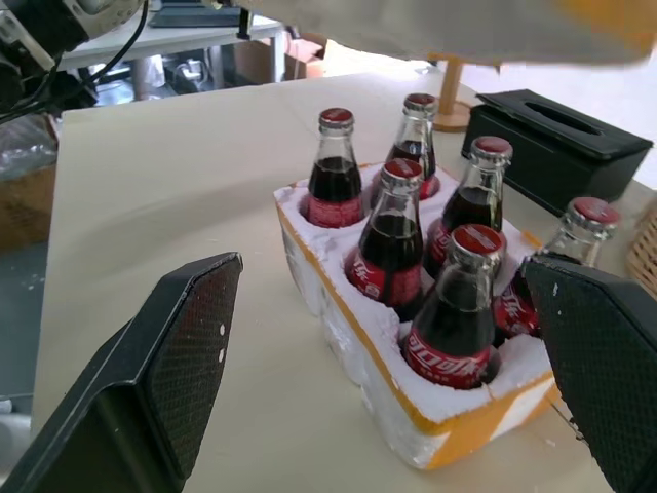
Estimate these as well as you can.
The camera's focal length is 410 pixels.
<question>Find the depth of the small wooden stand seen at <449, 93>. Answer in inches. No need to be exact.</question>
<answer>roughly 29 in</answer>
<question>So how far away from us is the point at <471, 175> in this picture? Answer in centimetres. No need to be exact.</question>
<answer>roughly 29 cm</answer>
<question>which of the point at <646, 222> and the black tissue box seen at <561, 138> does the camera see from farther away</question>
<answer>the black tissue box seen at <561, 138></answer>
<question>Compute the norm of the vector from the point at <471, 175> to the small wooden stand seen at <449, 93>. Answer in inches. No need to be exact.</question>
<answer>roughly 20 in</answer>
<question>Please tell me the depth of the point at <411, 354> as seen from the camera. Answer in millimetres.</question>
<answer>roughly 253 mm</answer>
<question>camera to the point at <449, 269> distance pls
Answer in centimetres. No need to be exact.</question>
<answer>roughly 22 cm</answer>
